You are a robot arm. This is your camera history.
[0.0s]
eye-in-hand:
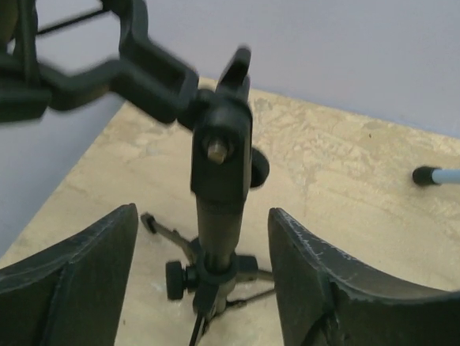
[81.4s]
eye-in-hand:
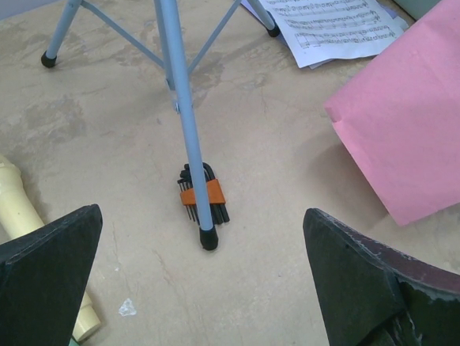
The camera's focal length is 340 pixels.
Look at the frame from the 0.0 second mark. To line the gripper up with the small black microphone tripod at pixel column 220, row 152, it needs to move 0.8 centimeters to the right.
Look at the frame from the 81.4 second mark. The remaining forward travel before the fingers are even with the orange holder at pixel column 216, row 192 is 15.5 centimeters.
